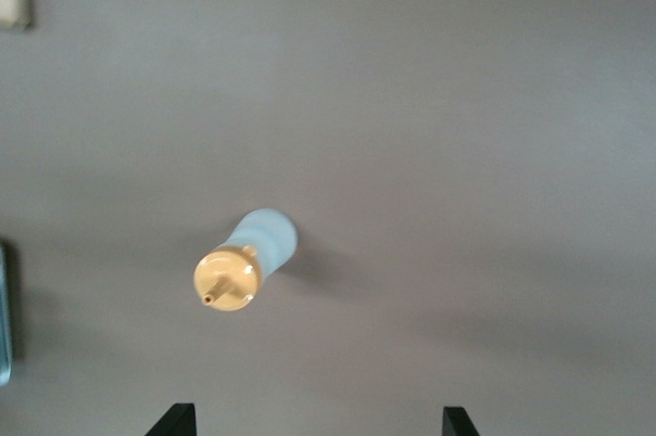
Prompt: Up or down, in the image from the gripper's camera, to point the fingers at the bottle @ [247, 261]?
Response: Move up in the image.

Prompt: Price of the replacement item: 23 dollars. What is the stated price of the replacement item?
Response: 23 dollars

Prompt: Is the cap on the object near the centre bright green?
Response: No, the cap is a yellow-orange colour.

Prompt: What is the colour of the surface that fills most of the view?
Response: Grey

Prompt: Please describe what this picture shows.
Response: The picture shows a light blue bottle with a yellow-orange spouted cap on a plain grey surface, with two dark gripper tips at the bottom edge and parts of other objects at the left edge.

